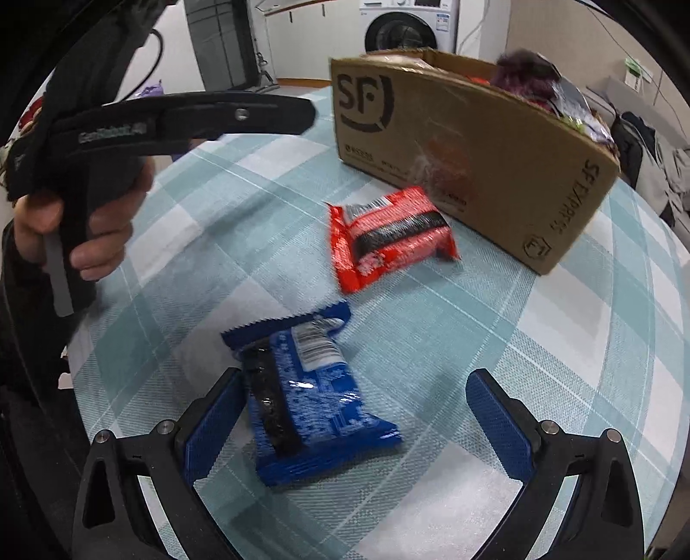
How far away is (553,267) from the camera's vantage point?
128 mm

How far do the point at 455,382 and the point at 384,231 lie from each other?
0.262 ft

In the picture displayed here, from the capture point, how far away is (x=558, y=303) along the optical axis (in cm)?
13.1

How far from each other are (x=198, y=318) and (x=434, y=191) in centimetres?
16.7

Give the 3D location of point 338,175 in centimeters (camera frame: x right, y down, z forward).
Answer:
(-1.5, -9.9, 19.8)

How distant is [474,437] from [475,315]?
0.062 m

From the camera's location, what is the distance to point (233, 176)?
8.34 inches

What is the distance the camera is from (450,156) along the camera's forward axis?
0.135 m

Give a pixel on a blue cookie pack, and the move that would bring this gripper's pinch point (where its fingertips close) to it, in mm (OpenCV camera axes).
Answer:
[311, 396], offset (-16, -4, -46)

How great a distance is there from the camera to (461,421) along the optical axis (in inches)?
4.08

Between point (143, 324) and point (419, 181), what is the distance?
0.206 meters

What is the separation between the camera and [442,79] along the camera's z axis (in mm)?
98

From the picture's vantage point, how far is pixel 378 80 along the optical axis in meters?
0.120

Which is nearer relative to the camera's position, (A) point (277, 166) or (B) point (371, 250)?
(B) point (371, 250)

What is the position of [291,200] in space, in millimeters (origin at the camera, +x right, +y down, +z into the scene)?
(-49, -73, 184)

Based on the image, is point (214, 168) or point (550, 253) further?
point (214, 168)

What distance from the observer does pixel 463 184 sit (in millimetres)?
141

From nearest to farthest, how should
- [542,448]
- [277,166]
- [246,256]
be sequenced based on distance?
[542,448]
[246,256]
[277,166]
